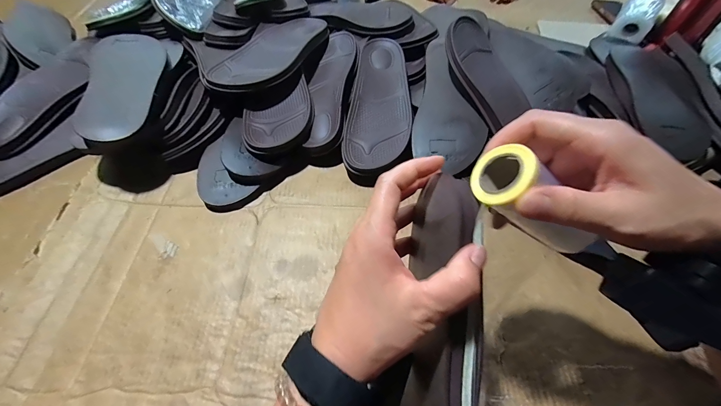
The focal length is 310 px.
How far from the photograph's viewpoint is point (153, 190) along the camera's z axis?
450 millimetres

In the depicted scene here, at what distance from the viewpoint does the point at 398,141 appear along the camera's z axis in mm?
455

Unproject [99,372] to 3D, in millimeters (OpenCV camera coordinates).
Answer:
(-262, 170, 313)

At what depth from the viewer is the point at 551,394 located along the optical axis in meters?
0.307

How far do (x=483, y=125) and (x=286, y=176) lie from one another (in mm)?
294

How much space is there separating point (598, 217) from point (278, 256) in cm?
32.0

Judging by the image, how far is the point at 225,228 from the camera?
410mm

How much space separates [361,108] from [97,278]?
0.406 metres

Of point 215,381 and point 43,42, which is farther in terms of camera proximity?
point 43,42

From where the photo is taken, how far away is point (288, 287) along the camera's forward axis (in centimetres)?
36.3

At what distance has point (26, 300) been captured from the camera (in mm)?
341

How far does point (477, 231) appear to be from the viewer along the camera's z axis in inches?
7.68

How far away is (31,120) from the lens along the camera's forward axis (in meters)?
0.465

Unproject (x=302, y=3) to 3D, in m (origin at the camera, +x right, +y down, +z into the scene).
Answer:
(-0.132, -0.454, 0.710)

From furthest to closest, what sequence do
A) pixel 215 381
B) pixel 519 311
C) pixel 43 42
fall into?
pixel 43 42, pixel 519 311, pixel 215 381

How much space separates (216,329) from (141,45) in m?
0.475

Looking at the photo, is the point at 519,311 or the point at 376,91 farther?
the point at 376,91

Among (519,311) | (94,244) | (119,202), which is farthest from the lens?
(119,202)

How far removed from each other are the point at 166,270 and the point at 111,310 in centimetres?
6.5

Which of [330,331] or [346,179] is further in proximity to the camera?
[346,179]

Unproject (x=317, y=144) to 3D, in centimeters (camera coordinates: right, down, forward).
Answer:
(-6.4, -8.6, 46.1)

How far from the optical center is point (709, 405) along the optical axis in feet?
0.969

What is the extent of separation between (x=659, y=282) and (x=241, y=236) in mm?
393
